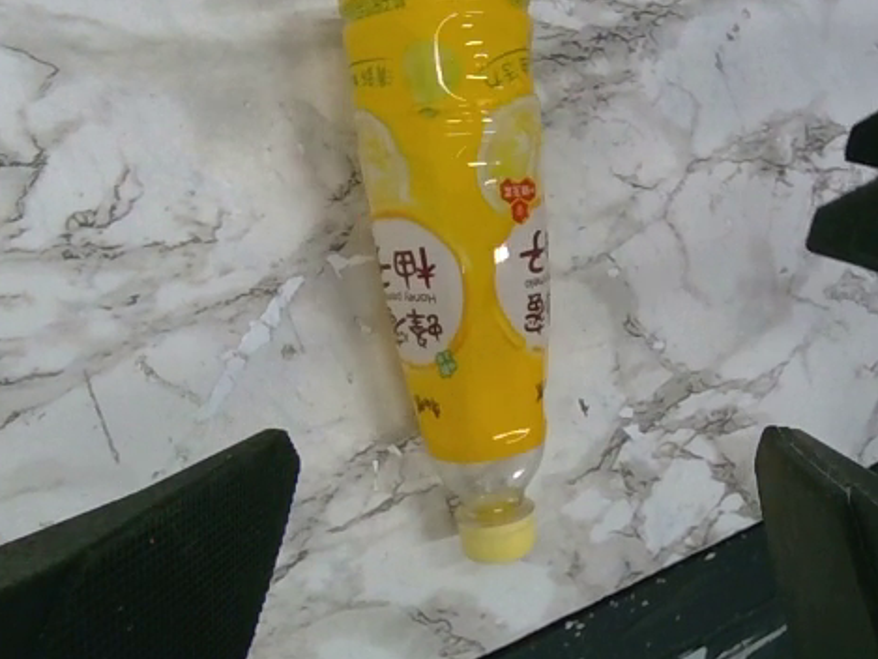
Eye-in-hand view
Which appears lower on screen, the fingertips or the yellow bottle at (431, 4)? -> The fingertips are lower in the camera image.
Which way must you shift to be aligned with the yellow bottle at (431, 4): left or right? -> Looks like left.
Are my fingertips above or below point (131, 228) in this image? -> In the image, the fingertips are below point (131, 228).
